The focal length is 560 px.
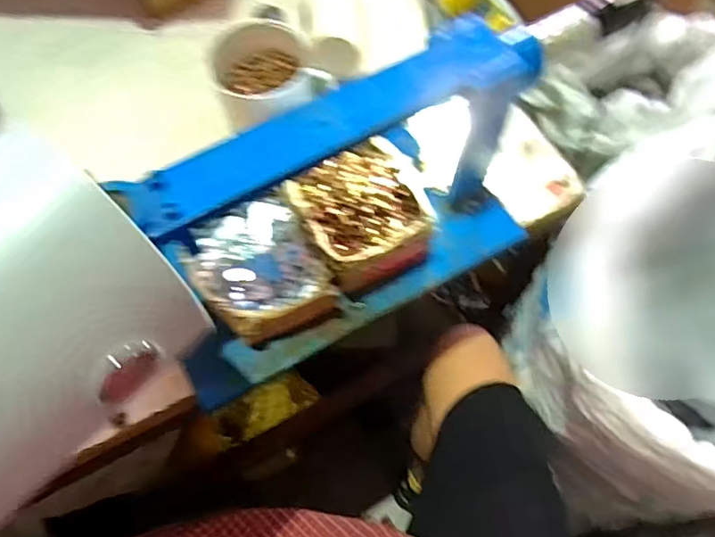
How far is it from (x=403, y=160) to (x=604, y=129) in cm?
40.4

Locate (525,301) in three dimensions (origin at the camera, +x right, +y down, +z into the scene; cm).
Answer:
(21.1, 4.1, 70.5)

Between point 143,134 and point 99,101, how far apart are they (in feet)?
0.299

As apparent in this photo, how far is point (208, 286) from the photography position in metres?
0.515

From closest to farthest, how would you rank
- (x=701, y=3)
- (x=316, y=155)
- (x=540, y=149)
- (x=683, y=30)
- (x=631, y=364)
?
(x=316, y=155)
(x=631, y=364)
(x=540, y=149)
(x=683, y=30)
(x=701, y=3)

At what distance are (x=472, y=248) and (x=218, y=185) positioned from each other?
0.876 feet

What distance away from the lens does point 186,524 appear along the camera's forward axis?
2.027 feet

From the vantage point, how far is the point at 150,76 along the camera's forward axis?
69.5 cm

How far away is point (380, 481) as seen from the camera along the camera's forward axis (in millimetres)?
1102

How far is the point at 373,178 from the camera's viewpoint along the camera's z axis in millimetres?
543

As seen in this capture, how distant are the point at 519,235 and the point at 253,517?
43.0cm

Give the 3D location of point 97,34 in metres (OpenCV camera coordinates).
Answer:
(-0.331, -0.297, 0.728)

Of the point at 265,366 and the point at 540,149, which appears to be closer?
the point at 265,366

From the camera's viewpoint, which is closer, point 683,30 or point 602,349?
point 602,349

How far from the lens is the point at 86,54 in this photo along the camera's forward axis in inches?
28.35

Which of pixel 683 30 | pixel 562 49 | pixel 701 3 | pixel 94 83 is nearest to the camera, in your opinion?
pixel 562 49

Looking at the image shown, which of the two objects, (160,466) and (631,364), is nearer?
(631,364)

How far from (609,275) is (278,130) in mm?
347

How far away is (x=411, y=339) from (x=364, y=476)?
1.118 feet

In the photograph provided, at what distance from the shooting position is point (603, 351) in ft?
1.737

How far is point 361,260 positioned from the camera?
0.494m

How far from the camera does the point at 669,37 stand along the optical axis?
0.883m

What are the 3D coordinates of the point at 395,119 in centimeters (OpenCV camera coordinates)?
(2.8, -11.2, 42.7)
